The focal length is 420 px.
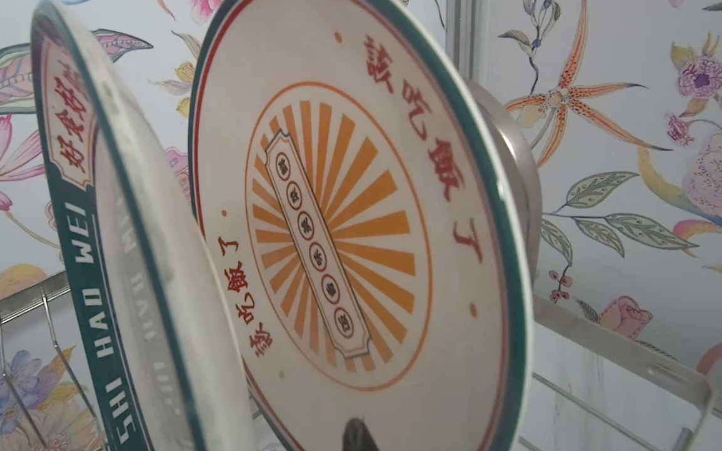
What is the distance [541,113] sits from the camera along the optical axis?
60.4 centimetres

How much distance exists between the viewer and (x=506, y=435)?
0.112 meters

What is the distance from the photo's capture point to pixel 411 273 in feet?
0.469

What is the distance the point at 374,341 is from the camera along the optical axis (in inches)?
6.67

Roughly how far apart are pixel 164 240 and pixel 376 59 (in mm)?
85

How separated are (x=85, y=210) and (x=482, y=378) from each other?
0.178 metres

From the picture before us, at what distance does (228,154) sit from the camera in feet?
0.694

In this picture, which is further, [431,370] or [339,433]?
[339,433]

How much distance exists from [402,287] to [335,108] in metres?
0.064

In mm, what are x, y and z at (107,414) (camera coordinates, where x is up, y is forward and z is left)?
(-89, 199, 128)

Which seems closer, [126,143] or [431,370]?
[126,143]

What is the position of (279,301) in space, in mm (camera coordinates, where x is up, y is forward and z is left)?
(-37, 220, 44)

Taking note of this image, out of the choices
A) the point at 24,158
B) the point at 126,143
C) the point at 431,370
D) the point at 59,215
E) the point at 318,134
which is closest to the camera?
the point at 126,143

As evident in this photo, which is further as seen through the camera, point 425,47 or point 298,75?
point 298,75

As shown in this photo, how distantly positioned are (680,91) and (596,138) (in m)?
0.093

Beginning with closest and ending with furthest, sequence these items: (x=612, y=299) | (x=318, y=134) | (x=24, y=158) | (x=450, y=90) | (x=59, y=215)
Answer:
(x=450, y=90), (x=318, y=134), (x=59, y=215), (x=24, y=158), (x=612, y=299)

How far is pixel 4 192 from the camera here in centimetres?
31.7

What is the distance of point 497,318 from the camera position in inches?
4.28

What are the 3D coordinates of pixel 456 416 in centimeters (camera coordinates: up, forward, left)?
(-5.1, 13.0, -2.6)

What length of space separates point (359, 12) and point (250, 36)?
68mm

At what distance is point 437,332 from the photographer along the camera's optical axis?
0.136 m

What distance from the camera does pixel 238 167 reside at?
21.2 cm

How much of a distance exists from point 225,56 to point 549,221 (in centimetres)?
58.6
